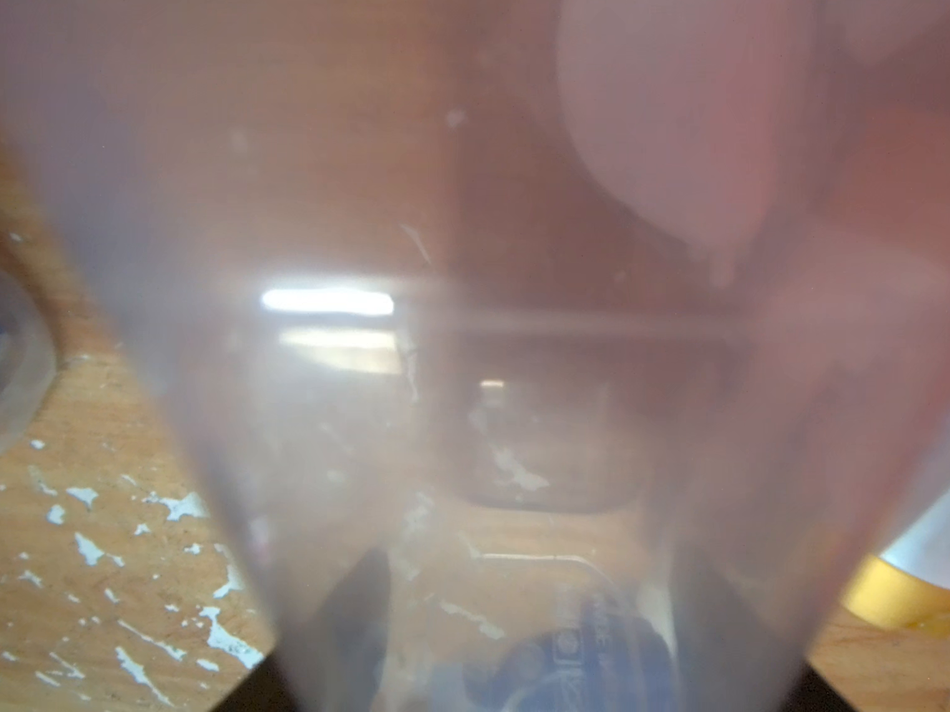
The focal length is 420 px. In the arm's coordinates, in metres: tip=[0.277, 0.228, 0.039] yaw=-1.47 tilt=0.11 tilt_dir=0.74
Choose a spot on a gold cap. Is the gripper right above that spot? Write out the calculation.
Gold cap: pixel (916, 598)
Where the gripper would land: (542, 484)
Gap right in the picture ≈ 0.114 m
Gap up in the picture ≈ -0.035 m
Picture right, in the arm's axes = (cos(yaw), sin(yaw)) = (cos(-1.47), sin(-1.47)) = (0.101, -0.995)
Picture up, in the arm's axes = (-sin(yaw), cos(yaw)) = (0.995, 0.101)
Move = gap right × picture right + gap up × picture up = 0.114 × (0.101, -0.995) + (-0.035) × (0.995, 0.101) = (-0.023, -0.117) m
Target = tip + move = (0.277, 0.228) + (-0.023, -0.117) = (0.254, 0.111) m
Distance to move = √((-0.023)² + (-0.117)²) = 0.119 m
Lined up (within 0.02 m)? 0.119 ≥ 0.02, so no
